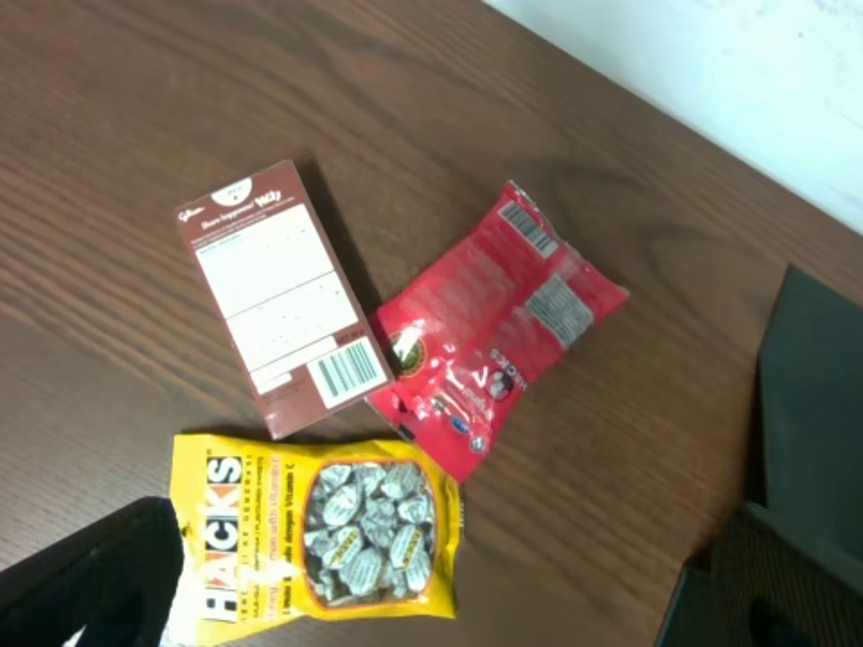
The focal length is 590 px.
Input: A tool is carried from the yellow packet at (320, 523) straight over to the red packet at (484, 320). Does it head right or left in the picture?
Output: Right
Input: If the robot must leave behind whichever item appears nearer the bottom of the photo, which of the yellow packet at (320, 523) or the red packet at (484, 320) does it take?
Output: The red packet
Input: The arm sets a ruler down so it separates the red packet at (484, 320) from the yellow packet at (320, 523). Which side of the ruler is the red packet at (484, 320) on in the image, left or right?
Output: Right
